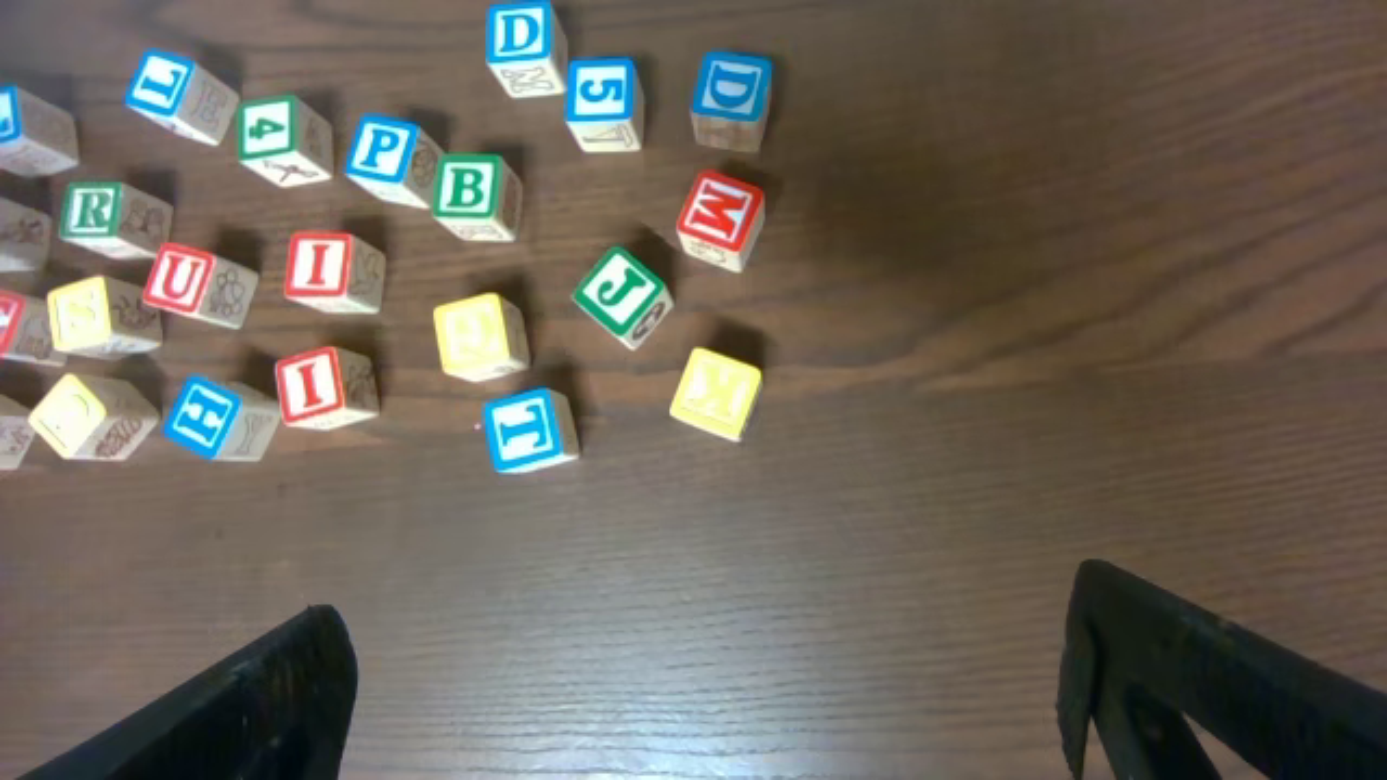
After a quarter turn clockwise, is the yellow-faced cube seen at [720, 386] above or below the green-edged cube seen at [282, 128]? Below.
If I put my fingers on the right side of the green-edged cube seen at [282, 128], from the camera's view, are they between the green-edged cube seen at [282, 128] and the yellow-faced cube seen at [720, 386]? Yes.
